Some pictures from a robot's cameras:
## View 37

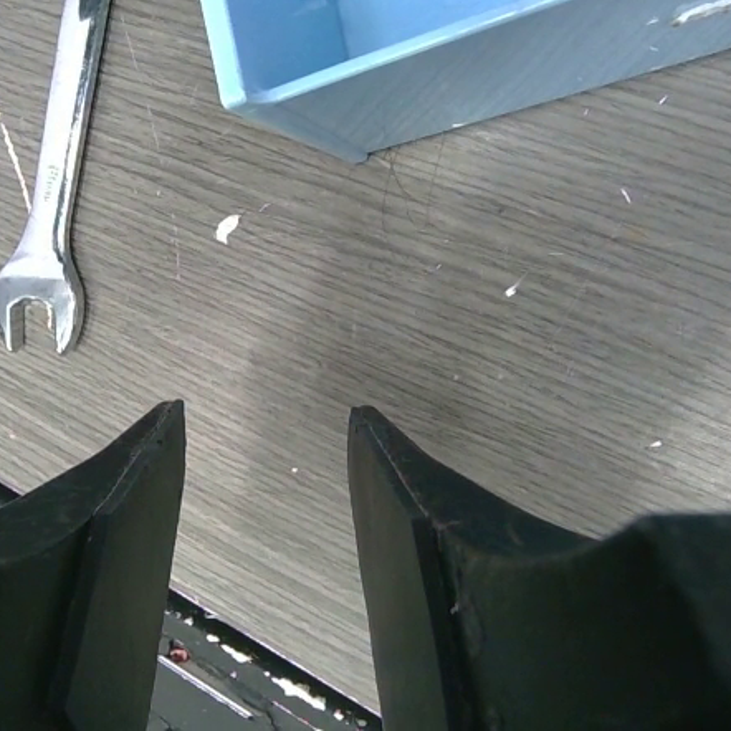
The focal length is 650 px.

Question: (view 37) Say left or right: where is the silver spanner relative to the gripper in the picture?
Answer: left

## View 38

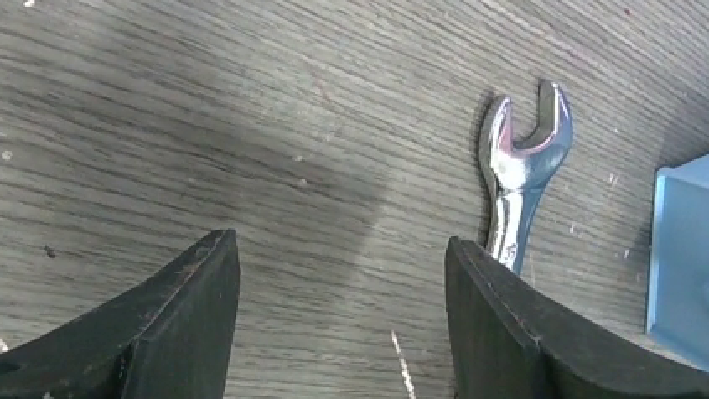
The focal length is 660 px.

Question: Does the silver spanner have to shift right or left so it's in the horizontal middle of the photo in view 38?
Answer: left

